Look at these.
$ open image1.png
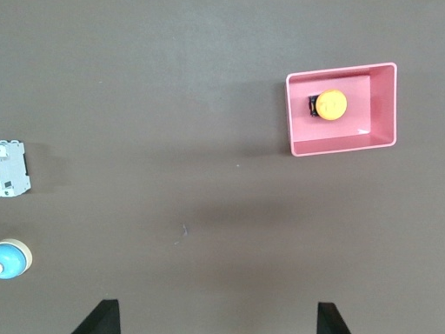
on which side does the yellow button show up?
right
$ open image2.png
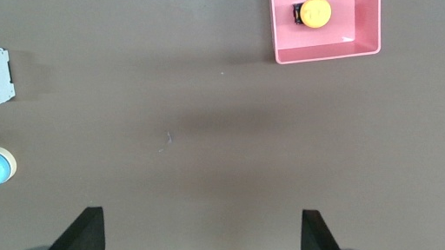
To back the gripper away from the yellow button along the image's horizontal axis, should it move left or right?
left
